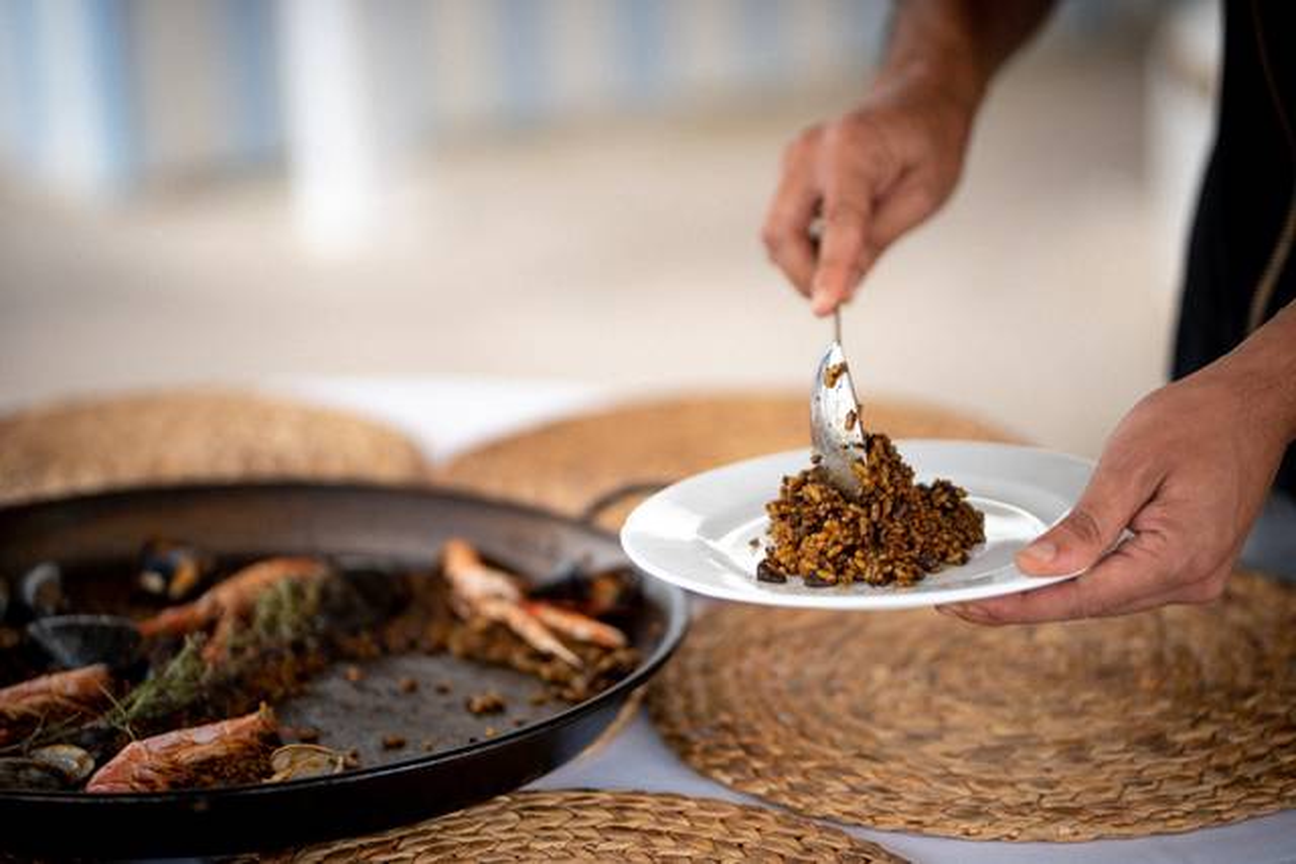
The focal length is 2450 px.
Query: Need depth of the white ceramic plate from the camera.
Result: approx. 124 cm
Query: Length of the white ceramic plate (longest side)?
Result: approx. 22 cm
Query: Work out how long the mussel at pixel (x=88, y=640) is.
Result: approx. 6 cm
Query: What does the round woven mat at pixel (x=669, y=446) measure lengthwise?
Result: approx. 41 cm
